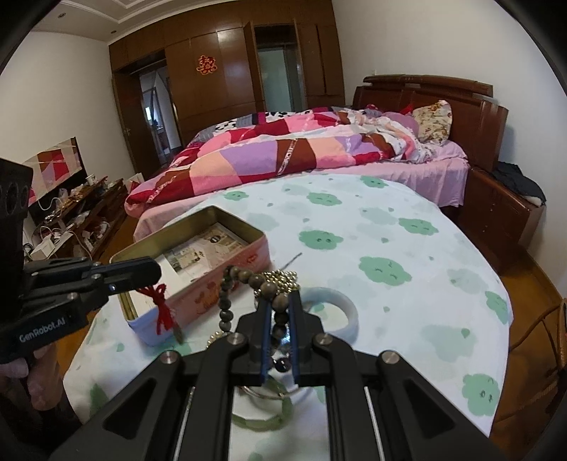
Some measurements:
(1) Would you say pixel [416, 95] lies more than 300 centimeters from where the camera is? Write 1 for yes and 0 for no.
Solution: 0
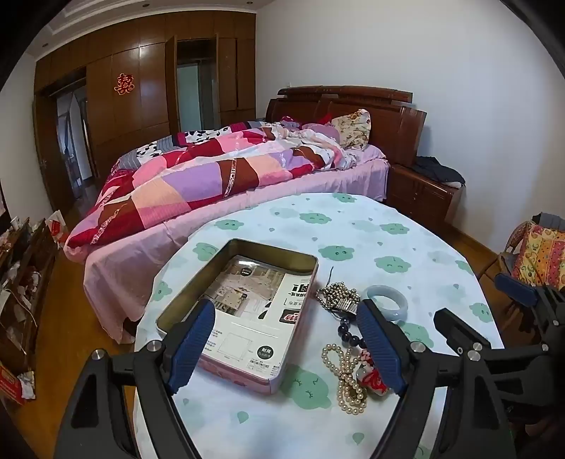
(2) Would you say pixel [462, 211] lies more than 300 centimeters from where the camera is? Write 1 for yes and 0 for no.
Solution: 0
